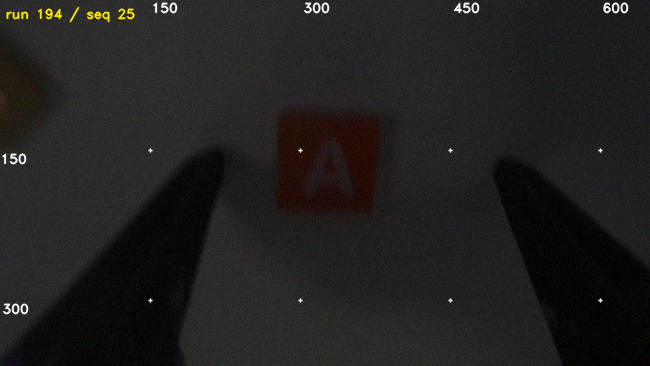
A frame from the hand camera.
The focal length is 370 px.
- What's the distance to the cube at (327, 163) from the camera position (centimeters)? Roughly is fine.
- about 11 cm
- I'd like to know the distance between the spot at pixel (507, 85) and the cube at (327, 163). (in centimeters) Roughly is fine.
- about 6 cm
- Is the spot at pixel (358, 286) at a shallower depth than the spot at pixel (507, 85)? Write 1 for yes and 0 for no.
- 0
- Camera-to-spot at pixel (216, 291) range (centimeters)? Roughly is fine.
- about 14 cm
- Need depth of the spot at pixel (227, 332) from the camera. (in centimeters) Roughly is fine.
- about 15 cm
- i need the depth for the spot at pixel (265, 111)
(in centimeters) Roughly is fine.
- about 12 cm
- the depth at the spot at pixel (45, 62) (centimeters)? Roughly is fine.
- about 12 cm
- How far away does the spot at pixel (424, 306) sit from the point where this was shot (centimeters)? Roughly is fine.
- about 15 cm
